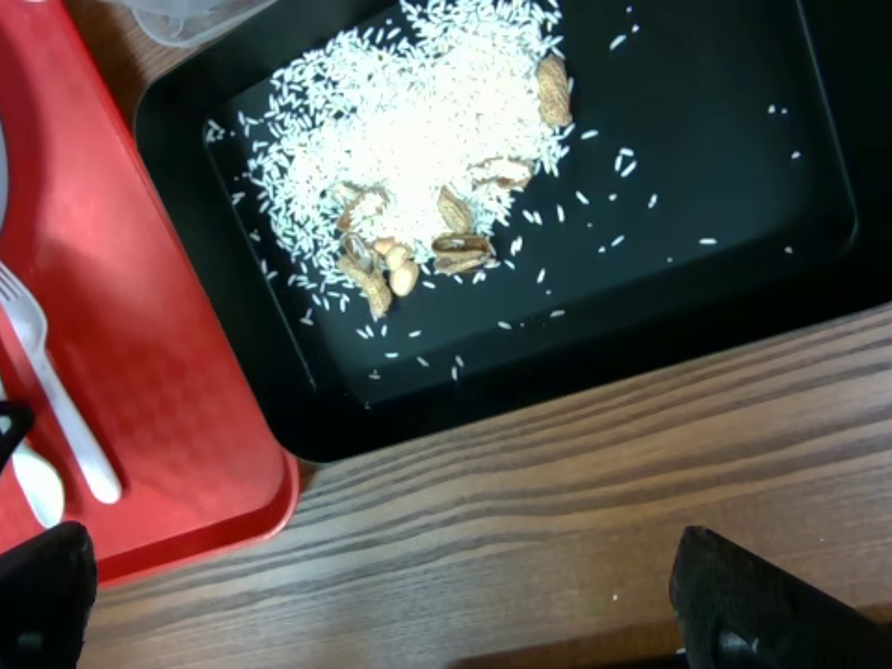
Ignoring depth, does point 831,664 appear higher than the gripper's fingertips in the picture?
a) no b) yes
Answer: a
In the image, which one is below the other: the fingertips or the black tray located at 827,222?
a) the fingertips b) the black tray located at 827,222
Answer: a
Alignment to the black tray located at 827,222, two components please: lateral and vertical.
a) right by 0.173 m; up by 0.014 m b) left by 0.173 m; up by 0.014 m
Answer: a
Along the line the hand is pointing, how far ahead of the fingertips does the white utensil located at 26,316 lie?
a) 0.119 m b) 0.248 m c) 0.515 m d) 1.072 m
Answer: b
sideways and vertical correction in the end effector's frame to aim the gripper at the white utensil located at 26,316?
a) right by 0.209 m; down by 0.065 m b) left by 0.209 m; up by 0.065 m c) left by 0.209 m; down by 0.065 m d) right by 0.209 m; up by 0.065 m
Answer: c
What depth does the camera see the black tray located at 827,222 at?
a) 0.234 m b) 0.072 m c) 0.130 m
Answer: a
